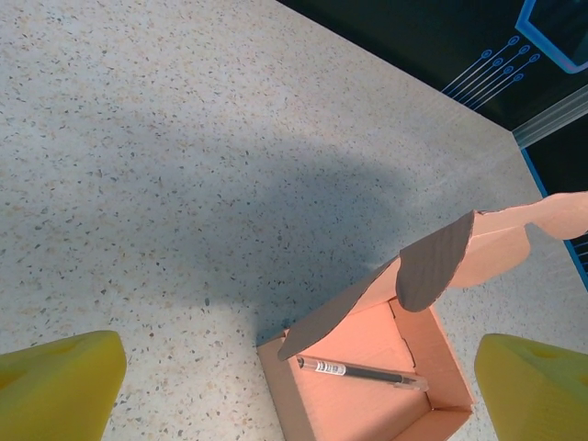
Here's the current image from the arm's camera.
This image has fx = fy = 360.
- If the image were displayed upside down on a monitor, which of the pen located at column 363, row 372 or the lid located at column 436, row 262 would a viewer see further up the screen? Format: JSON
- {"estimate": "the pen"}
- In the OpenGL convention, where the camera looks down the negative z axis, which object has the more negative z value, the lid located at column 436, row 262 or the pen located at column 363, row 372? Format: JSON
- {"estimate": "the pen"}
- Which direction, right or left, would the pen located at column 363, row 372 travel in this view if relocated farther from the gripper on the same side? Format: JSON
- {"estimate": "right"}
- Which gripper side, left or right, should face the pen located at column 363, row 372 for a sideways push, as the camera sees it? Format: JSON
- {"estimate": "right"}
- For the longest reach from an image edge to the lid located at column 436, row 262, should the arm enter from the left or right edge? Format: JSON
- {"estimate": "left"}
